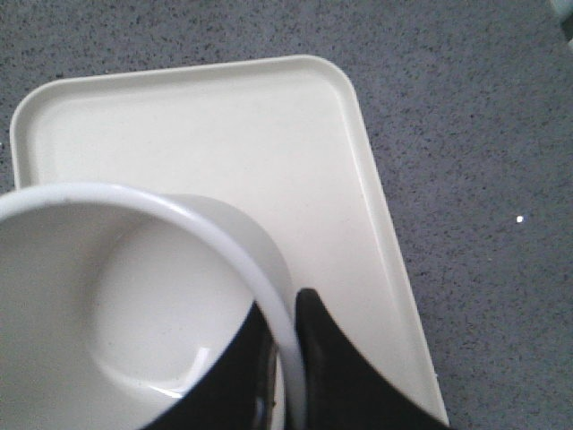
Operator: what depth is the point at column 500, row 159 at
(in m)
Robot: 0.331 meters
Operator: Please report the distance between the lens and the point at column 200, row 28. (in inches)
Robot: 12.3 inches
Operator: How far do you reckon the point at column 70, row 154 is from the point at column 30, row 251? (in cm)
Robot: 16.8 centimeters
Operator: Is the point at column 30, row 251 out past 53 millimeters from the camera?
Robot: yes
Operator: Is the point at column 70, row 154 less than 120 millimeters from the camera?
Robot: no
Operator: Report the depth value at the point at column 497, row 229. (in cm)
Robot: 31.8 centimeters
